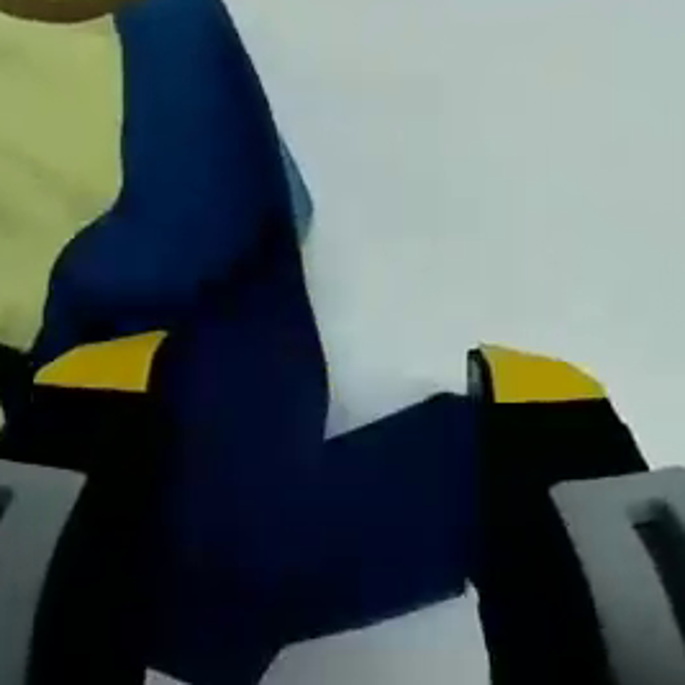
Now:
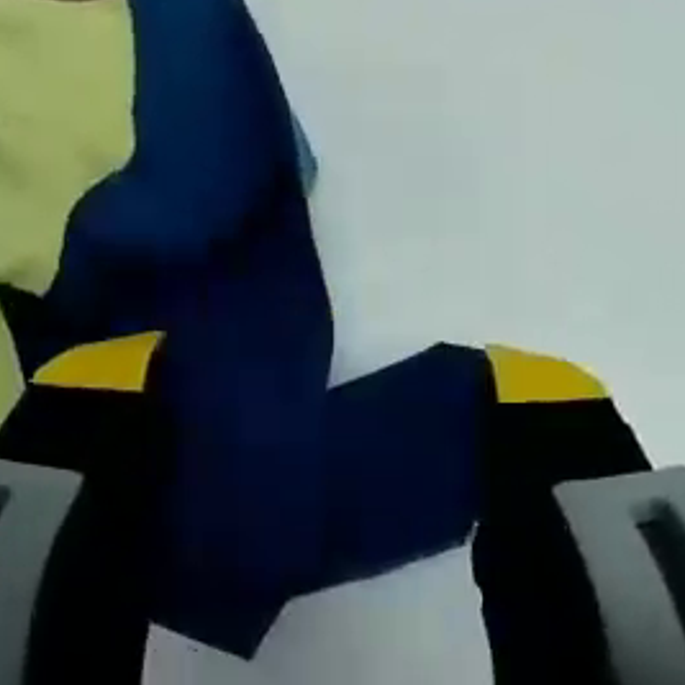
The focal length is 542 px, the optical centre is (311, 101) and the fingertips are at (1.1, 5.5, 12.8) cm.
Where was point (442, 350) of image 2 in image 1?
[442, 399]
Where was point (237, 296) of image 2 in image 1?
[227, 347]
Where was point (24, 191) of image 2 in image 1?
[10, 236]
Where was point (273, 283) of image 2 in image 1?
[264, 329]
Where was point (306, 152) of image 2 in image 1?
[300, 195]
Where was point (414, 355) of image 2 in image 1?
[413, 405]
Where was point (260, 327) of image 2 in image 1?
[251, 379]
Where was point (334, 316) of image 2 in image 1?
[328, 369]
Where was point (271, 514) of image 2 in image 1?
[263, 568]
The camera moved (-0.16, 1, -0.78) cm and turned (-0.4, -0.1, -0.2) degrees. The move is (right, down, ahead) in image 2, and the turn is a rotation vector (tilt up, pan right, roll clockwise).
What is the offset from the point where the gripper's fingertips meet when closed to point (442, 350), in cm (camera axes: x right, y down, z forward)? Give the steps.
In image 1: (442, 399)
Lens distortion: too large to triangulate
Depth ≈ 13.5 cm
Right of the camera ≈ 3.6 cm
Down from the camera ≈ 6.9 cm
Offset = (right, down, depth) - fingertips = (3.6, 6.9, 13.5) - (1.1, 5.5, 12.8) = (2.5, 1.4, 0.7) cm
Between the fingers? maybe
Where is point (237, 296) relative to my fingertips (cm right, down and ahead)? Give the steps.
In image 1: (227, 347)
Lens distortion: too large to triangulate
Depth ≈ 14.7 cm
Right of the camera ≈ -2.1 cm
Down from the camera ≈ 5.6 cm
Offset = (right, down, depth) - fingertips = (-2.1, 5.6, 14.7) - (1.1, 5.5, 12.8) = (-3.2, 0.1, 1.9) cm
Between the fingers? no
